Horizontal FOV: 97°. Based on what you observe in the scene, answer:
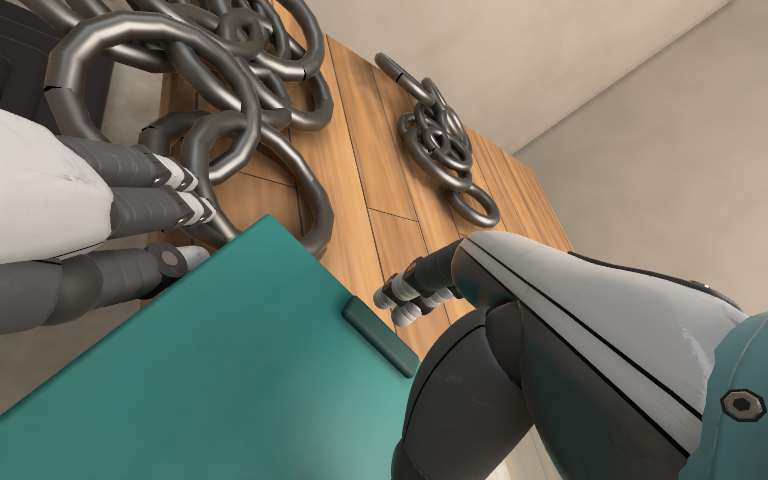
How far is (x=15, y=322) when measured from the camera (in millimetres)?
83

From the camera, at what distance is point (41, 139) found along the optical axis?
0.312ft

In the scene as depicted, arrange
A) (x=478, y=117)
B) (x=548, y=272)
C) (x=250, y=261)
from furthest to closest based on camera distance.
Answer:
1. (x=478, y=117)
2. (x=250, y=261)
3. (x=548, y=272)

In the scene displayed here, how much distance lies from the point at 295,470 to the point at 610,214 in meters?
2.574

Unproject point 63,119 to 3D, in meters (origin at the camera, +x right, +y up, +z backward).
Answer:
(-0.188, 0.071, -0.199)

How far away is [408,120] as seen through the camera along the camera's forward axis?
0.544m

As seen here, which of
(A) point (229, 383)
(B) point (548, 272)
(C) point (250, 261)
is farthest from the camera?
(C) point (250, 261)

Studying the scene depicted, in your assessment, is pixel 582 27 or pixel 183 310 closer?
pixel 183 310

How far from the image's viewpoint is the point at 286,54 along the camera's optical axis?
367mm

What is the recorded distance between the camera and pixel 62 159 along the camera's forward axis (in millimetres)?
96

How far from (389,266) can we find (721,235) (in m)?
2.295

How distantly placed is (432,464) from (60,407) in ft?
0.318

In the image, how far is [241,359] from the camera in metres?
0.123

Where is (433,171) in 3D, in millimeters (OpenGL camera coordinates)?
(71, 98, -488)

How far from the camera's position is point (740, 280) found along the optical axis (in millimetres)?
1730

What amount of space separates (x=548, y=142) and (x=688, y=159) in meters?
0.844

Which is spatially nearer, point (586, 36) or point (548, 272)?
point (548, 272)

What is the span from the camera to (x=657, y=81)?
211.9 cm

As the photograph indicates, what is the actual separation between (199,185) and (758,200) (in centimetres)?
253.0

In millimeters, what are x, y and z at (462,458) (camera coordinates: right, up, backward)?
(19, -52, -81)

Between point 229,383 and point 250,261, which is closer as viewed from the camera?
point 229,383

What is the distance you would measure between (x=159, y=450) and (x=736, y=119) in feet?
8.906

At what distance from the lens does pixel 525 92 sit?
219.7cm
